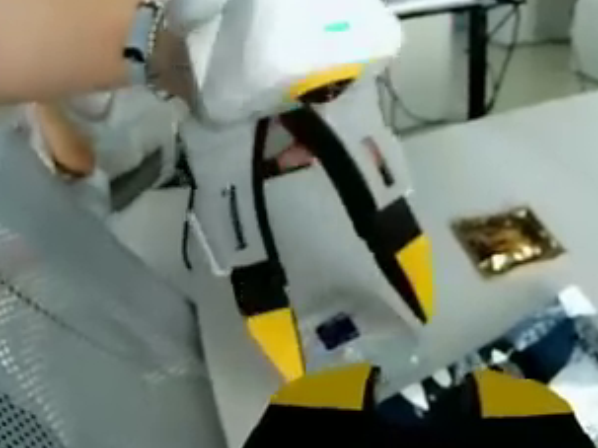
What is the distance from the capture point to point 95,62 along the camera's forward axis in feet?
0.693

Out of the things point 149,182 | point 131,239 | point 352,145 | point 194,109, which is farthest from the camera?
point 149,182

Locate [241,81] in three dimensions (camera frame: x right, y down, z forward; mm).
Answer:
(-19, -43, 125)

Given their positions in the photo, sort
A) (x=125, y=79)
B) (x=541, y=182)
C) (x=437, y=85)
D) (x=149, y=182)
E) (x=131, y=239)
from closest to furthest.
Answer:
(x=125, y=79) → (x=541, y=182) → (x=131, y=239) → (x=149, y=182) → (x=437, y=85)

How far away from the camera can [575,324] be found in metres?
0.191

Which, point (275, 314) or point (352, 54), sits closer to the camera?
point (352, 54)

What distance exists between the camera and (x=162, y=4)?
0.193 metres

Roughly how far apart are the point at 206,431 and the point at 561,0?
12.675 ft

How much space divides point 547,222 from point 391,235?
155mm

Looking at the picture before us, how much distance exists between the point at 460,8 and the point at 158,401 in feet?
1.683

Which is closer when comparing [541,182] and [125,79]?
[125,79]

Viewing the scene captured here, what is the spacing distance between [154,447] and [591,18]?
3030mm

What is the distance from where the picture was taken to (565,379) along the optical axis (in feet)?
0.552

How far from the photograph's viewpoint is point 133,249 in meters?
0.350

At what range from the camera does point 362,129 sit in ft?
0.633

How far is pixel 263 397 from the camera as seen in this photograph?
214 millimetres

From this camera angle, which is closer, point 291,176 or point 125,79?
point 125,79

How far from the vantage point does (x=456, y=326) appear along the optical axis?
22.1cm

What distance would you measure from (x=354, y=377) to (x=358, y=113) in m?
0.128

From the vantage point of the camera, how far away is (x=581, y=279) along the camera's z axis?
0.722 ft

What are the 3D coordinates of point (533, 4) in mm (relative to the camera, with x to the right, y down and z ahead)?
(1883, -1860, 2753)

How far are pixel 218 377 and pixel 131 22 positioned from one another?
200mm

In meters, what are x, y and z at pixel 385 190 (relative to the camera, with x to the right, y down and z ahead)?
(0.042, -0.016, 0.198)
